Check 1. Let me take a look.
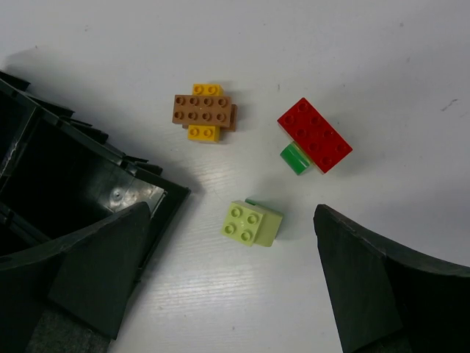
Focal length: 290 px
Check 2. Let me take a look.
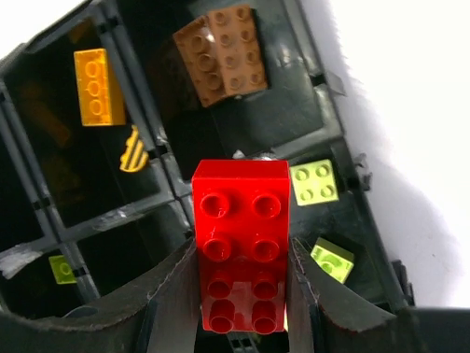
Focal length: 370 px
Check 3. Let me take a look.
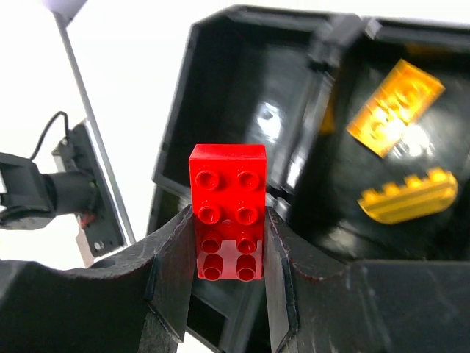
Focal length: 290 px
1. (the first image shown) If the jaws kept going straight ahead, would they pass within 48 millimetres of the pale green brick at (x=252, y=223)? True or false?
false
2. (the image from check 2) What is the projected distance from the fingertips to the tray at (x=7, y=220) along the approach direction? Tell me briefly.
That'd be 138 millimetres.
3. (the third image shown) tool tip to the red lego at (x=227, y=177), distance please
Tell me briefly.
31 millimetres, roughly.
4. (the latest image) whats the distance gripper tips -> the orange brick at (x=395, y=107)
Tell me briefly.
About 160 millimetres straight-line.
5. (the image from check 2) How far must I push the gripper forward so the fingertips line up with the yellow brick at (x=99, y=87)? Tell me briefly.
Around 195 millimetres to go.
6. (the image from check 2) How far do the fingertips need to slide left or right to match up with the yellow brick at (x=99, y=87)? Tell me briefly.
133 millimetres left.
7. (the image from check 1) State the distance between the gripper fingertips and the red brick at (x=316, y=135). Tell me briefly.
Around 132 millimetres, I'd say.
